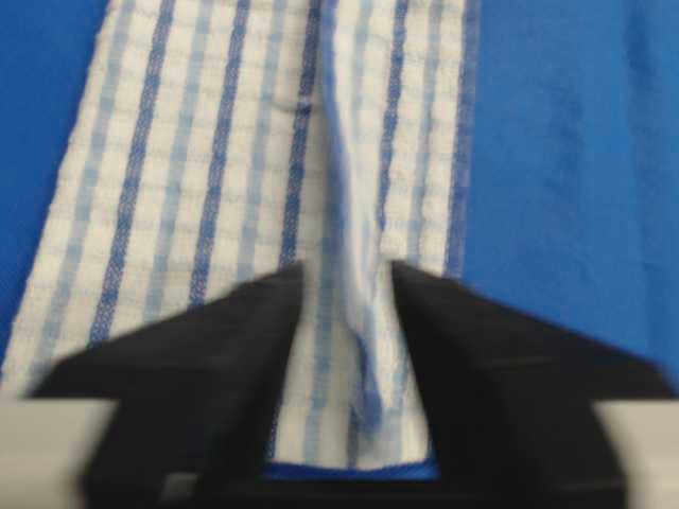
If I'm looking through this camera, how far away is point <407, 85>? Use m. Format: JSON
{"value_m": 0.250}
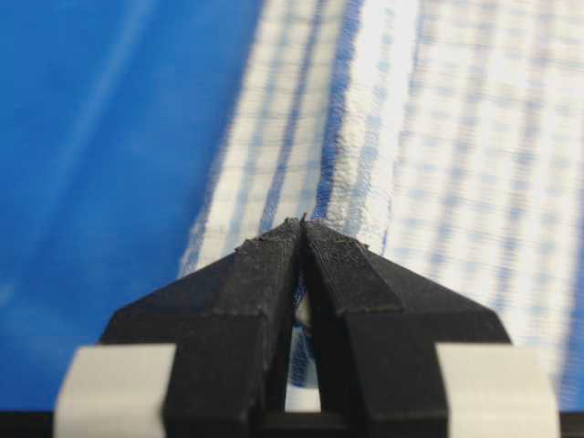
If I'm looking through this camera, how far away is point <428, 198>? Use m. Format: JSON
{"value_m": 0.239}
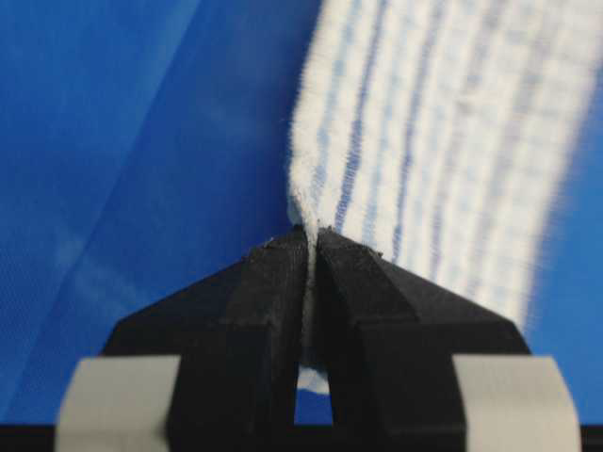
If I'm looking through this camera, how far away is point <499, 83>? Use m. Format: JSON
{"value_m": 0.233}
